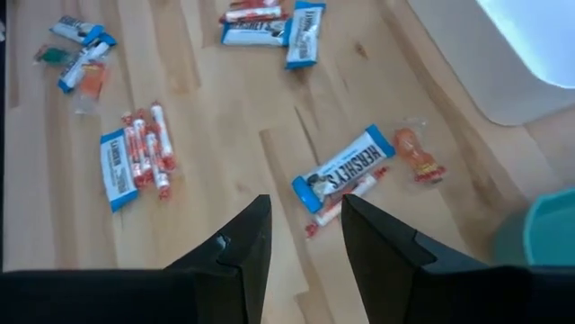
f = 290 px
To aim at the teal bin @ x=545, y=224, must I shift up or down in what my camera sees?
down
Which side of the fingers is the teal bin on, and how far over? [millimetres]
right 186
What is the remaining forward travel for the fingers to reach the teal bin? [millimetres]
93
